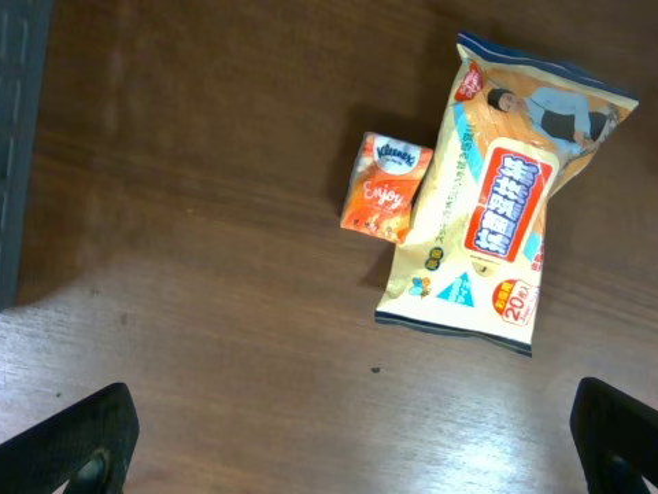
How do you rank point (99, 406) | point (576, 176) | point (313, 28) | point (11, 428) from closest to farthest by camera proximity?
point (99, 406) → point (313, 28) → point (576, 176) → point (11, 428)

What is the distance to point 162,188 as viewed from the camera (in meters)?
0.355

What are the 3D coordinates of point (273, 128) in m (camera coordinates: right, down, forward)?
(-0.042, -0.091, 0.347)

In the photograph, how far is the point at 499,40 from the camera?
1.095 feet

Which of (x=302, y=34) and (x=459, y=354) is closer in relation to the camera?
(x=302, y=34)

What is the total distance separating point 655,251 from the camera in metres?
0.369

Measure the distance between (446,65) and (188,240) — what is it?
0.803 feet

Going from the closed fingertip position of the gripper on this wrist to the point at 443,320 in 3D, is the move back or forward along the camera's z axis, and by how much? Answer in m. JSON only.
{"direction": "forward", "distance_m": 0.253}

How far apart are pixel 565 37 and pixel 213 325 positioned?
36.5 cm

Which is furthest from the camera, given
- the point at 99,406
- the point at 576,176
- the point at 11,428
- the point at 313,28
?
the point at 11,428

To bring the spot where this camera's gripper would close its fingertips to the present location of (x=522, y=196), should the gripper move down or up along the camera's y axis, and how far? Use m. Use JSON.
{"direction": "up", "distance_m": 0.071}

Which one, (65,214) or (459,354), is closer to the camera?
(65,214)

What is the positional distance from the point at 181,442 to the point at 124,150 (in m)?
0.252

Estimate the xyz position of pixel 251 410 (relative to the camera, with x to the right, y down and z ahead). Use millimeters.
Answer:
(-67, 144, 394)

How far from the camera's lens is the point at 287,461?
40.4 centimetres

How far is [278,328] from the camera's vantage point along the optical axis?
37.9cm

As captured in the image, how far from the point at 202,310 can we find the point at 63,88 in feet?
0.643

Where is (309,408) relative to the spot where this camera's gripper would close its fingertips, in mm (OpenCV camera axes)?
(-22, 109, 299)

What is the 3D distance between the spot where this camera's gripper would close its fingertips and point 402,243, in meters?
0.253

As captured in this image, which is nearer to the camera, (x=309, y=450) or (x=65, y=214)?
(x=65, y=214)

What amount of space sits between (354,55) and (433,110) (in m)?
0.074

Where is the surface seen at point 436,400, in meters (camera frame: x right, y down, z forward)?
(0.097, 0.138, 0.395)

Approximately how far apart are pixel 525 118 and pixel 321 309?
0.704 ft

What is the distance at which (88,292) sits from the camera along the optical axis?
1.218ft

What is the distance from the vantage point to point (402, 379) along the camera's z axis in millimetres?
390

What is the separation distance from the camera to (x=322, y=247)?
36.6 cm

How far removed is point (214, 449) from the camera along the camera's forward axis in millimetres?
401
